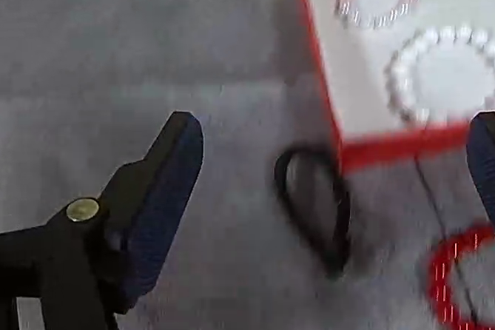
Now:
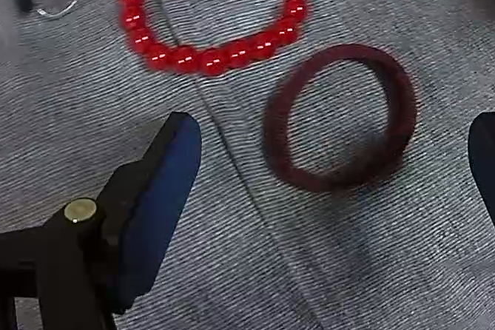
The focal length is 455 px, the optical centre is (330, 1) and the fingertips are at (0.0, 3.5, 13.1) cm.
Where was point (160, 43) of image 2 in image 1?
[464, 316]
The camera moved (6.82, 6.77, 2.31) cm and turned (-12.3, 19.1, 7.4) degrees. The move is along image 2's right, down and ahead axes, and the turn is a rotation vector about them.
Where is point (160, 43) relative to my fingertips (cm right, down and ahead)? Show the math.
Same point in image 1: (464, 316)
Lens distortion: too large to triangulate
Depth by eye ≈ 14.2 cm
Right of the camera ≈ -5.6 cm
Down from the camera ≈ 1.4 cm
Offset = (right, down, depth) − fingertips = (-5.6, 1.4, 14.2) − (0.0, 3.5, 13.1) = (-5.6, -2.1, 1.1) cm
Would the fingertips close on that exact spot? no
